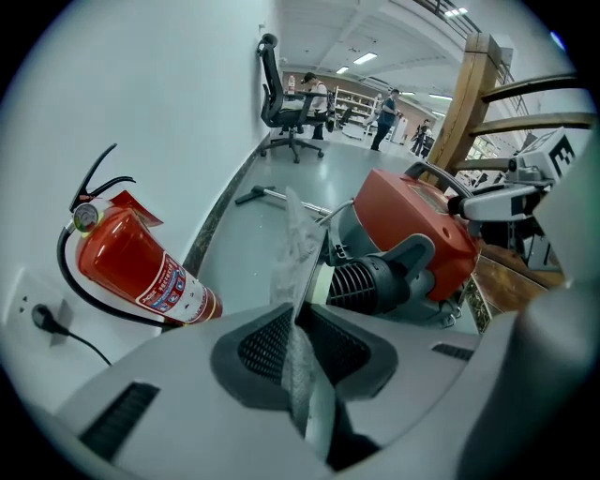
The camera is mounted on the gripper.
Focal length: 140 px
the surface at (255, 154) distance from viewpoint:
123.5cm
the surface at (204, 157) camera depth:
46.7cm
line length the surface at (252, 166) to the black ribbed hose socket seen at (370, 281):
130.9cm
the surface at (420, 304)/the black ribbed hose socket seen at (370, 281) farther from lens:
The surface at (420, 304)
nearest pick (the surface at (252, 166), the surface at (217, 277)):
The surface at (217, 277)
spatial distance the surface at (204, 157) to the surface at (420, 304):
75.3cm
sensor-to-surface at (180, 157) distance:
33.1cm
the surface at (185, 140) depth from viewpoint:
33.0cm
